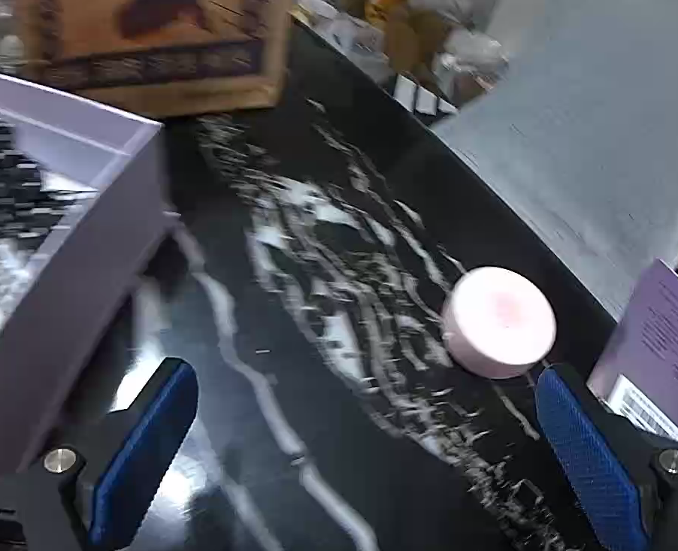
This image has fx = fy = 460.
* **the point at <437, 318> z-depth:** 21 cm
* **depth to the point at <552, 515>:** 16 cm
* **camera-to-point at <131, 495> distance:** 8 cm
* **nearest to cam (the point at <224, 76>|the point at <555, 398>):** the point at <555, 398>
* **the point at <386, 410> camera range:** 18 cm
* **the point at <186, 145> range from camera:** 25 cm
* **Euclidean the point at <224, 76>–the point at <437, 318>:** 18 cm
